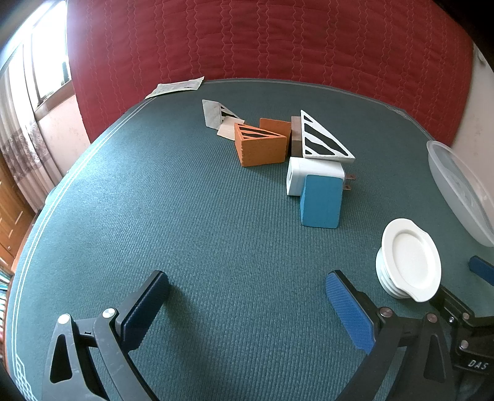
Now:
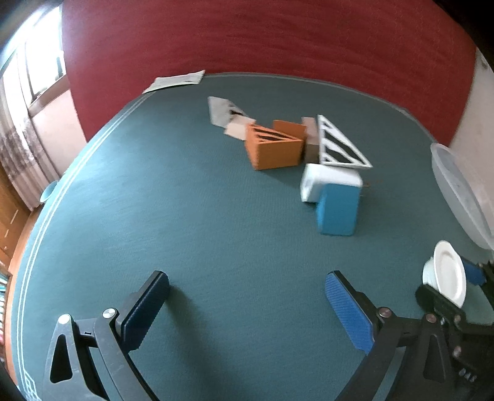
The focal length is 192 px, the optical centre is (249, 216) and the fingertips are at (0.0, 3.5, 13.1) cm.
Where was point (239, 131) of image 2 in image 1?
[229, 132]
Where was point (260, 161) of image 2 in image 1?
[246, 158]
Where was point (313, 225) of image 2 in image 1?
[297, 218]
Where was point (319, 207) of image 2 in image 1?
[301, 200]
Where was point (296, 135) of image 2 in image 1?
[281, 132]
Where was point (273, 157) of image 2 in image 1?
[259, 154]
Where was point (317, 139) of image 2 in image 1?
[301, 135]
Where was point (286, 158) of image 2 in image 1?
[273, 155]
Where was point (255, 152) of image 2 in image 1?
[241, 149]
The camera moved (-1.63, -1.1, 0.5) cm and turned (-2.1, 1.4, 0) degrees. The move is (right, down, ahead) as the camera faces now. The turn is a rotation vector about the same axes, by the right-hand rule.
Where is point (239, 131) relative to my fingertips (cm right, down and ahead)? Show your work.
Same point in image 1: (229, 132)
Lens distortion: small
With the camera's turn undone = (229, 132) rotated by (2.1, -1.4, 0) degrees = (224, 123)
Parallax in x = 224 - 239 = -15 px
Pixels from centre = 224 - 249 = -25 px
Depth = (focal length · move right - pixels from centre · move ahead) / parallax = (192 · (-1.63) - (-25) · 0.5) / (-15) = (-312.96 - (-12.5)) / (-15) = -300.46 / (-15) = 20.0 cm
Right of the camera ≈ -1.1 cm
Down from the camera ≈ -9.5 cm
Offset = (right, down, depth) - fingertips = (-1.1, -9.5, 20.0) - (0.0, 3.5, 13.1) = (-1.1, -13.0, 6.9) cm
Between the fingers? no
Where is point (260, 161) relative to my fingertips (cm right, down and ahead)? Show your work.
Same point in image 1: (246, 158)
Lens distortion: small
With the camera's turn undone = (246, 158) rotated by (2.1, -1.4, 0) degrees = (241, 150)
Parallax in x = 241 - 260 = -19 px
Pixels from centre = 241 - 249 = -8 px
Depth = (focal length · move right - pixels from centre · move ahead) / parallax = (192 · (-1.63) - (-8) · 0.5) / (-19) = (-312.96 - (-4)) / (-19) = -308.96 / (-19) = 16.3 cm
Right of the camera = (x - centre x) · depth / focal length = (260 - 249) · 16.3 / 192 = 0.9 cm
Down from the camera = (y - centre y) · depth / focal length = (161 - 216) · 16.3 / 192 = -4.7 cm
Offset = (right, down, depth) - fingertips = (0.9, -4.7, 16.3) - (0.0, 3.5, 13.1) = (0.9, -8.2, 3.2) cm
Between the fingers? no
